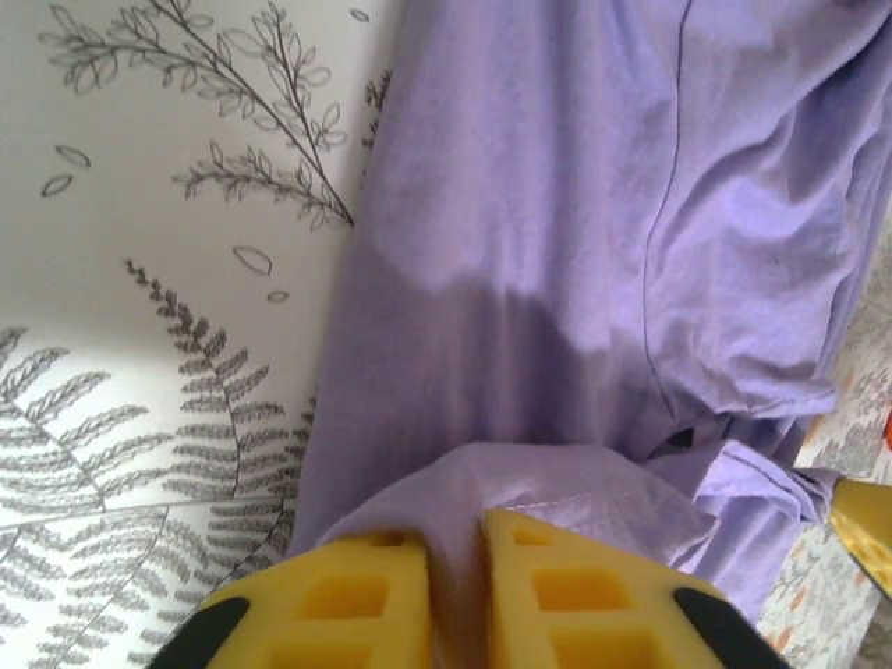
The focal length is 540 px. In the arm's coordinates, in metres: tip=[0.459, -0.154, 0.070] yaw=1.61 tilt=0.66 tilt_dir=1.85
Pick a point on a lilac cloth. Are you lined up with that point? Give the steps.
Lilac cloth: at (558, 251)
Spot straight below the gripper: (349, 440)
Offset right in the picture ≈ 0.067 m
Offset up in the picture ≈ 0.037 m
Picture right, in the arm's axes = (cos(yaw), sin(yaw)) = (cos(1.61), sin(1.61)) = (-0.039, 0.999)
Picture up, in the arm's axes = (-sin(yaw), cos(yaw)) = (-0.999, -0.039)
Move = offset right × picture right + offset up × picture up = 0.067 × (-0.039, 0.999) + 0.037 × (-0.999, -0.039) = (-0.040, 0.065) m
New position = tip + move = (0.459, -0.154) + (-0.040, 0.065) = (0.419, -0.089) m
Distance to move = √((-0.040)² + 0.065²) = 0.076 m
Lined up (within 0.02 m)? 0.076 ≥ 0.02, so no
